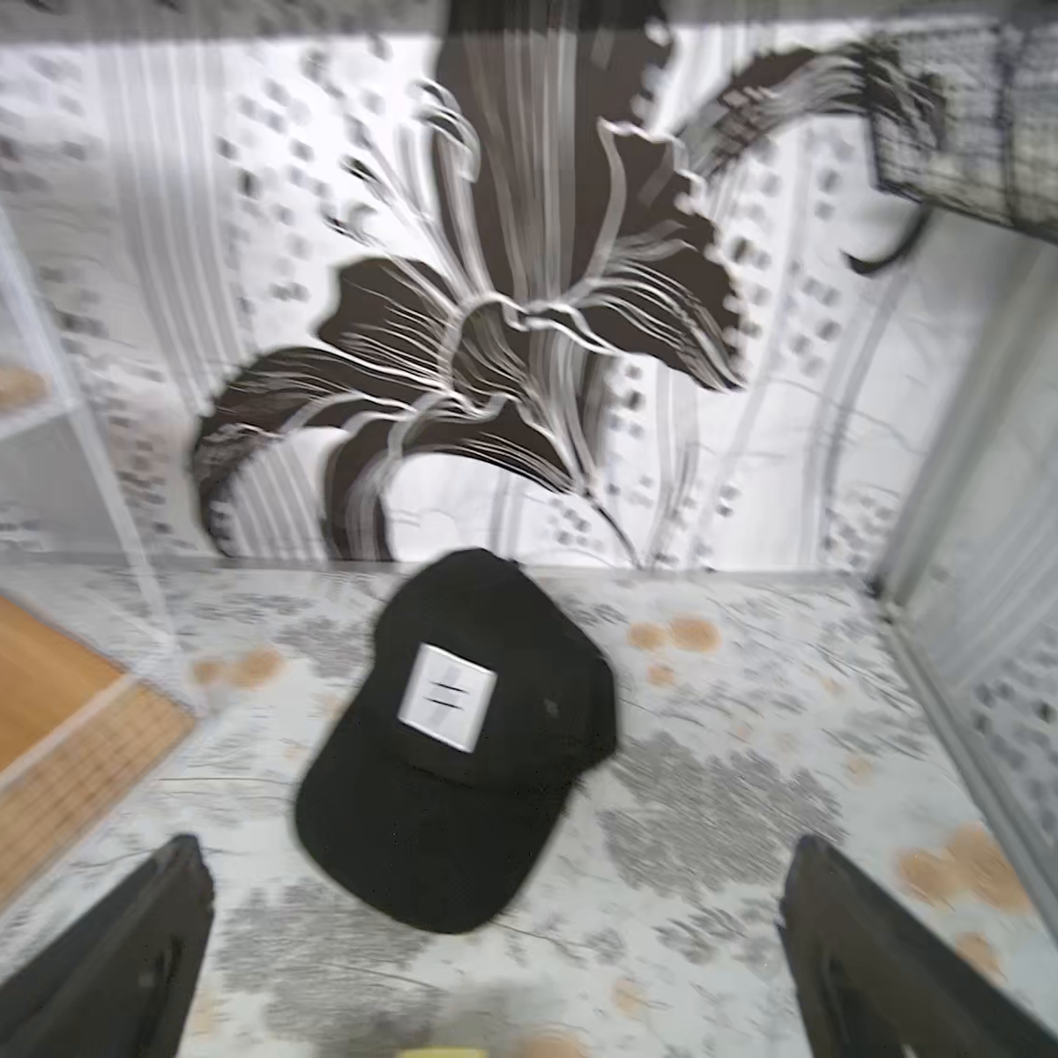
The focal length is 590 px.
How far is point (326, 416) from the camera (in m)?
0.520
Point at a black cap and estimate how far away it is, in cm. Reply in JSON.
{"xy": [463, 733], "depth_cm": 36.4}
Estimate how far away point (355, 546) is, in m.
0.587
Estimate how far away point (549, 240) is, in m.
0.435
